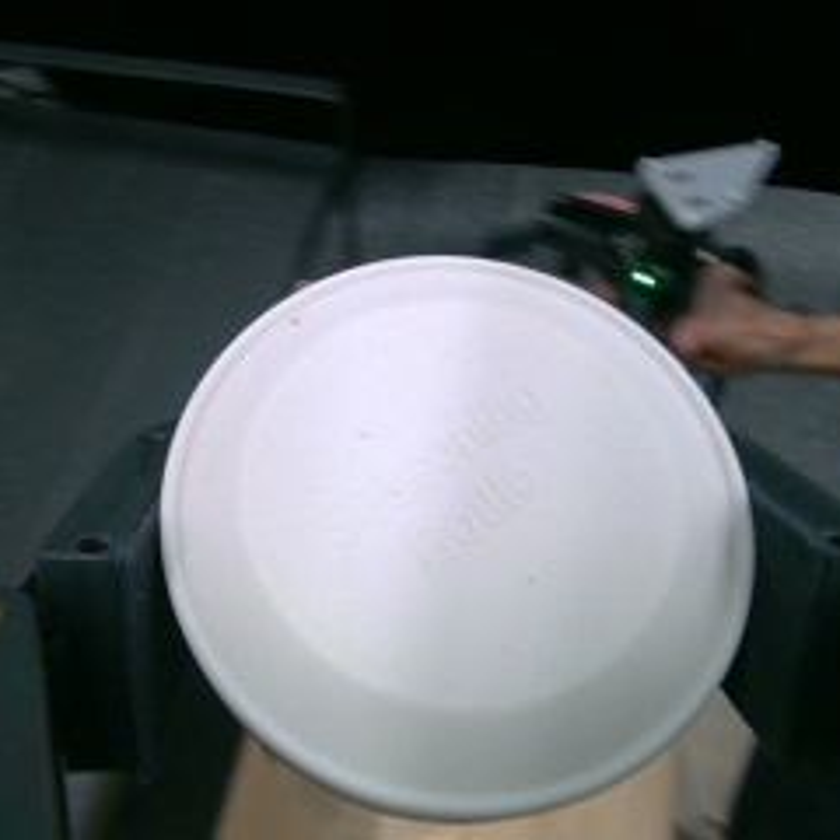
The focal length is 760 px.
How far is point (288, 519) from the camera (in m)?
0.082
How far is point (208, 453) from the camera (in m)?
0.085
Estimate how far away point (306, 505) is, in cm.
8.3
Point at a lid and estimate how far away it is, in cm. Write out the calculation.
Position in the image: (456, 526)
Edge pixels: (162, 537), (750, 537)
Apparent span = 750 - 162 = 588 px
Physical span ≈ 6.3 cm
Distance from the camera = focal length · physical span / apparent span = 760 · 6.3 / 588 = 8.1 cm
